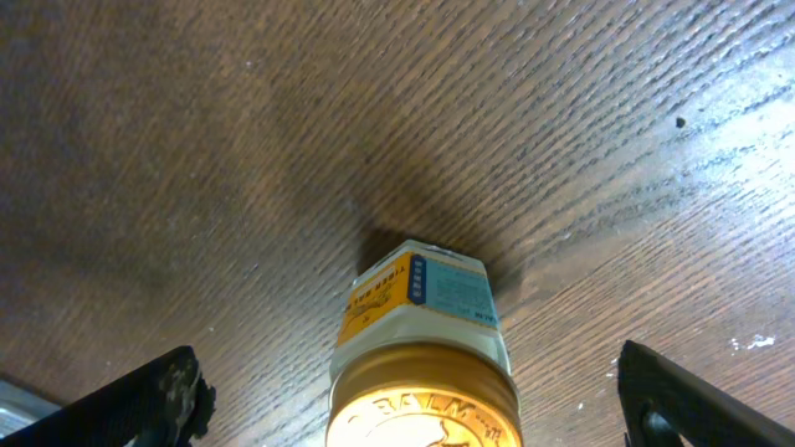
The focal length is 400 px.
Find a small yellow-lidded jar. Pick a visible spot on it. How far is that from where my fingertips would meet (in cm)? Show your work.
Where the fingertips would meet: pixel (393, 370), depth ≈ 9.5 cm
Small yellow-lidded jar: pixel (424, 390), depth ≈ 7.1 cm
Ahead = object depth - fingertip depth = 7.1 - 9.5 = -2.4 cm
Right of the fingertips ≈ 0.5 cm
Down from the fingertips ≈ -0.5 cm
Total distance = √(ahead² + right² + down²) = √((-2.4)² + 0.5² + (-0.5)²) = 2.5 cm
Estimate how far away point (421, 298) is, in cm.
8.9
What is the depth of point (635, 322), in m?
0.123
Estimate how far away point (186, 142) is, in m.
0.106
